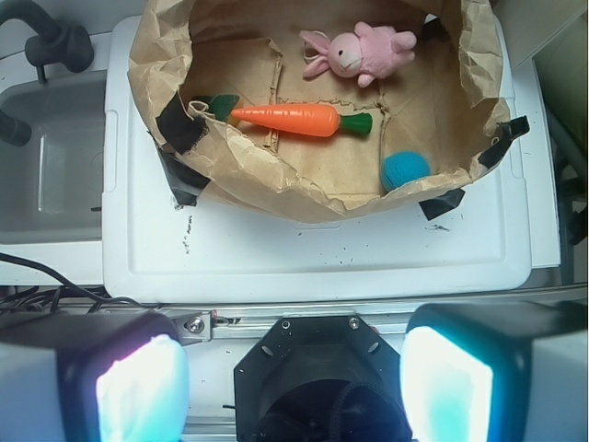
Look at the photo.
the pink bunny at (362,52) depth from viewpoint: 26 centimeters
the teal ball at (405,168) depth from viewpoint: 25 centimeters
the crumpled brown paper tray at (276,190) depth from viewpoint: 17 centimeters
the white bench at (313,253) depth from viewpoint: 28 centimeters
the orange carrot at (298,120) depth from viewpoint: 27 centimeters
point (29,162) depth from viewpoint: 32 centimeters
